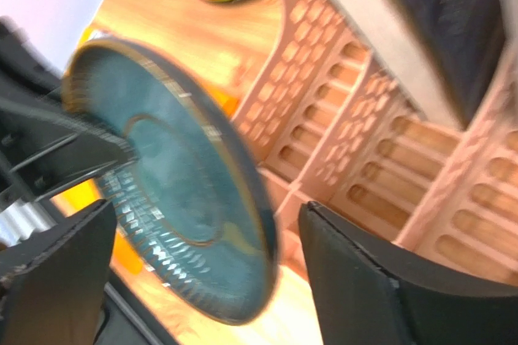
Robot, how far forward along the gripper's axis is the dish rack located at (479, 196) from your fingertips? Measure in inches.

3.6 inches.

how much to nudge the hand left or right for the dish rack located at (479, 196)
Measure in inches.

8.3 inches to the right.

